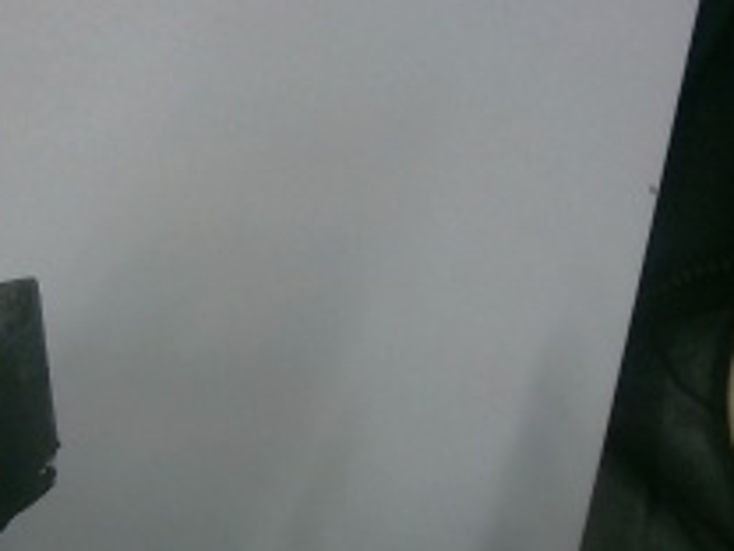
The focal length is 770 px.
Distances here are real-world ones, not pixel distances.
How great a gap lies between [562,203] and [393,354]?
60 mm

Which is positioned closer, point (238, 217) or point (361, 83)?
point (238, 217)

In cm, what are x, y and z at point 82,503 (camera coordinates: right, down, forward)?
(-5.3, 4.2, 14.1)

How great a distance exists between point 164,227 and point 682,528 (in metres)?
0.154

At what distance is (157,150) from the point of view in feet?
0.610

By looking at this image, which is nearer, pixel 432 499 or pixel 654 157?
pixel 432 499

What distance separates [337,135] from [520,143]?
0.154 feet

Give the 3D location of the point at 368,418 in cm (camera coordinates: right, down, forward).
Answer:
(0.0, 2.9, 15.5)

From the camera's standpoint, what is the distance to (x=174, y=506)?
142mm

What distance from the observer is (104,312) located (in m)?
0.162

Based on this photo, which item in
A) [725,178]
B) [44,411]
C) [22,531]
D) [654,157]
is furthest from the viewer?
[725,178]

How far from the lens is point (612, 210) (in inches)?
7.38

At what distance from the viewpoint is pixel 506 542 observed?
0.473 feet

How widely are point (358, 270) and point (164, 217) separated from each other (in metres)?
0.046

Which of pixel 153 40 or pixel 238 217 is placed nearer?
pixel 238 217

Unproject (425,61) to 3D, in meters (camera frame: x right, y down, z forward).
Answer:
(0.016, -0.058, 0.209)

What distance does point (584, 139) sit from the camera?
0.199 meters

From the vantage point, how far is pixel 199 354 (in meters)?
0.159

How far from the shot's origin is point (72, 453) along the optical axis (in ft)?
0.478

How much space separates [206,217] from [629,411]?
0.423 ft

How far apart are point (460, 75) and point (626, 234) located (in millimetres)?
62

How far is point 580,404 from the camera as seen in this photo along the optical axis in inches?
6.30

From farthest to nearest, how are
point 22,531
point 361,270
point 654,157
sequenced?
point 654,157 → point 361,270 → point 22,531
